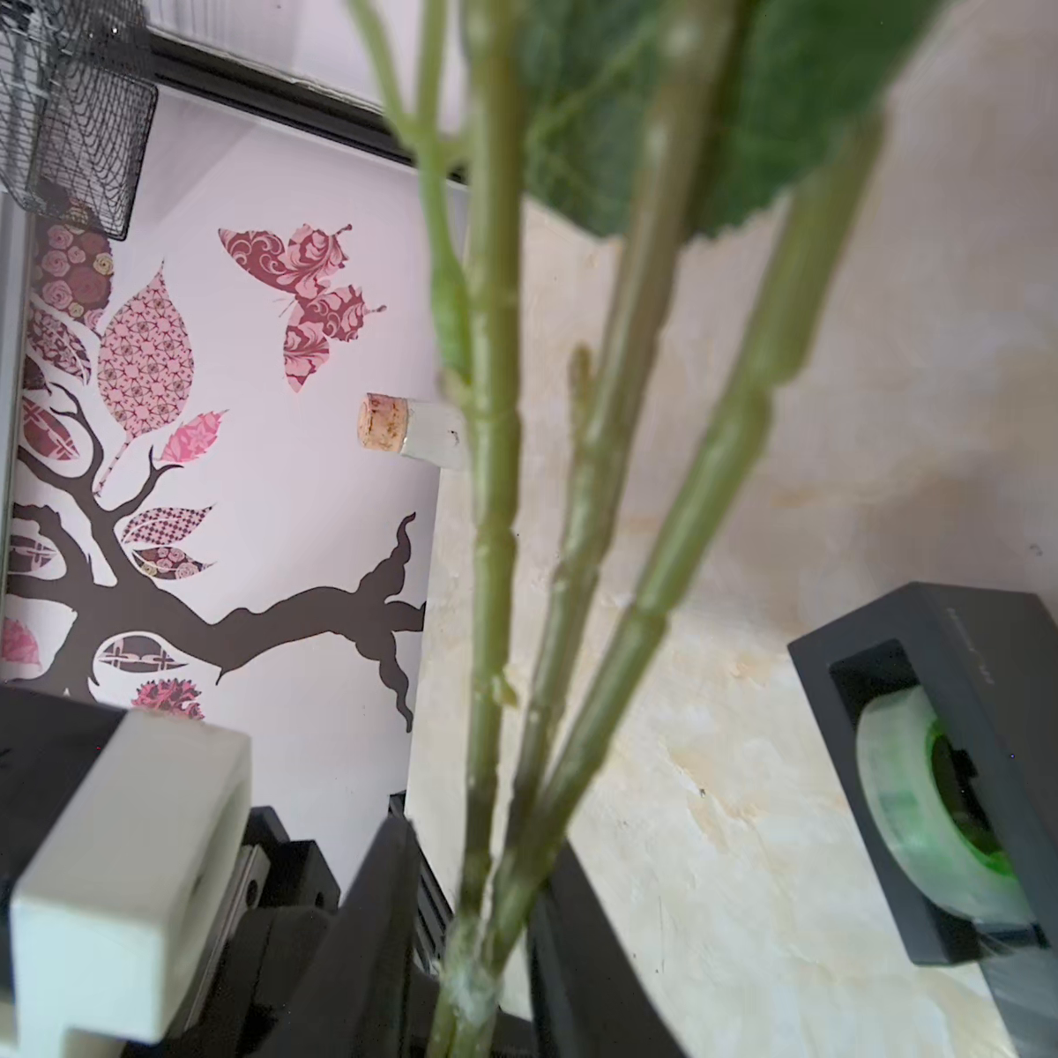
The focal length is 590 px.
- Give me the range from the camera to the tape. Roughly is fine. Spell it out.
- fourteen centimetres
- From this photo, how wide is the tape? Roughly is fine. Spell it out.
- two centimetres
